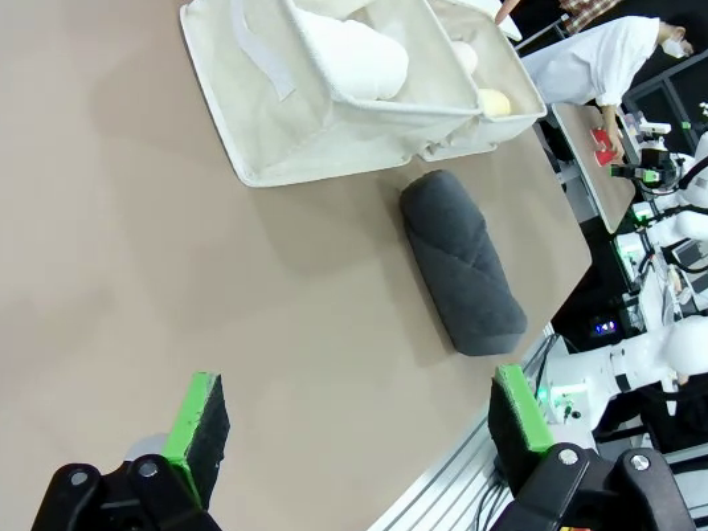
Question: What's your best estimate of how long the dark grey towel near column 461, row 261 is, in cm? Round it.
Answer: 22 cm

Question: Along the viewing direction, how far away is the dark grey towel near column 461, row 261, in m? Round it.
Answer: 0.51 m

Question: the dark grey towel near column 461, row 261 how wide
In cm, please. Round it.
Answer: 9 cm

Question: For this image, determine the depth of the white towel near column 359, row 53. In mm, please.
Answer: 498 mm

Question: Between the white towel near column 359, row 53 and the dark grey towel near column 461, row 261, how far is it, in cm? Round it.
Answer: 25 cm

